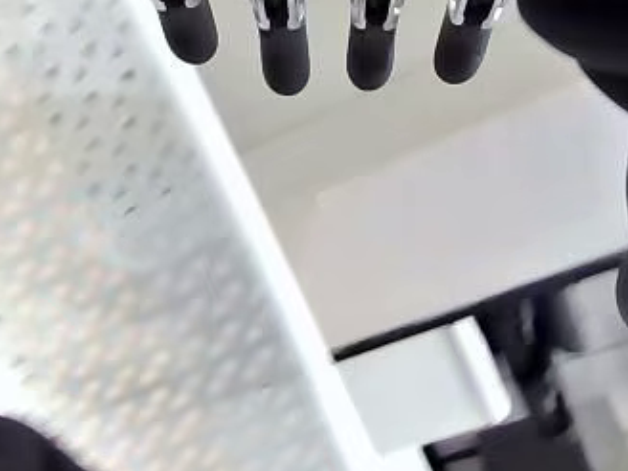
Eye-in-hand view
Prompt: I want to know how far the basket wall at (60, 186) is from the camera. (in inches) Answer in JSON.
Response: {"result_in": 7.6}

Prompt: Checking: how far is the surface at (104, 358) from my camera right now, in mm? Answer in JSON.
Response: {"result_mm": 204}

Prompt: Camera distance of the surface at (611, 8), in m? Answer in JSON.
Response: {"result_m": 0.062}

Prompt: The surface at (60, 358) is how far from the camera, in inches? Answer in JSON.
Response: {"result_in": 8.1}

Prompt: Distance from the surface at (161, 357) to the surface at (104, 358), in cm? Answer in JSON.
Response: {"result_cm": 1.8}

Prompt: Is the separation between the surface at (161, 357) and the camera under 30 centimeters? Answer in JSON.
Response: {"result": true}

